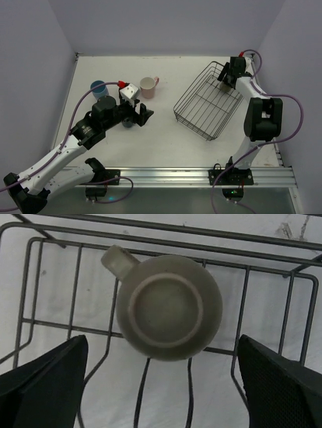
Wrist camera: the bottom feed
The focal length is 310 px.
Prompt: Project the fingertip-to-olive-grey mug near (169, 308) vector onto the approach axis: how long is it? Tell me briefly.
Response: 0.019 meters in the pointing direction.

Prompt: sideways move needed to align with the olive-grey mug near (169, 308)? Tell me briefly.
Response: It's 0.004 meters to the right.

